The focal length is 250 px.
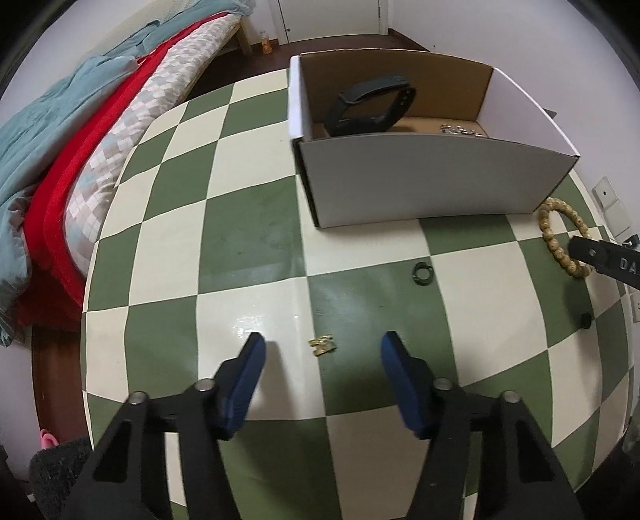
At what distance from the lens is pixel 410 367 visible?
8.5 centimetres

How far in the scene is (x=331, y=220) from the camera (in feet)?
0.479

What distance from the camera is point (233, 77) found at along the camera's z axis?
1.198 m

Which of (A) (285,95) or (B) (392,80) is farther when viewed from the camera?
(A) (285,95)

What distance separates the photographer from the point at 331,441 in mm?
110

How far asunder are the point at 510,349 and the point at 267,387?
14.9 cm

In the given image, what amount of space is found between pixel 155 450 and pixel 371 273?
13.7cm

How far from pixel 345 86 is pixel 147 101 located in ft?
1.539

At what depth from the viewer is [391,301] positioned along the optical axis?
5.30 inches

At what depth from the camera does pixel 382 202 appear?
0.133m

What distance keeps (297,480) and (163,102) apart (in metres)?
0.633

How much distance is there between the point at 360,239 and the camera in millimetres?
150

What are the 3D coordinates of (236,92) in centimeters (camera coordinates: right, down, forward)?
(-11.6, -24.1, 24.9)

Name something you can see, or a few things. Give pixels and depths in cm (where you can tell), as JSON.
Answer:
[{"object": "black watch", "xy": [370, 106], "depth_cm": 17.9}, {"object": "bracelet", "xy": [560, 236]}, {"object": "checkered table", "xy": [248, 224], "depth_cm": 16.4}, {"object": "silver chain", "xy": [460, 130]}, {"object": "small dark ring", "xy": [423, 273]}, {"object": "open white box", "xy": [432, 180], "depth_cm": 11.5}]

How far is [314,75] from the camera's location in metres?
0.149

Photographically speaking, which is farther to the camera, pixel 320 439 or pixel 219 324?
pixel 219 324

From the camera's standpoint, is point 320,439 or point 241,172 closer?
point 320,439

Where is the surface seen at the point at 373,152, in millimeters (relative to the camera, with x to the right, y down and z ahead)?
(22, -52, 96)
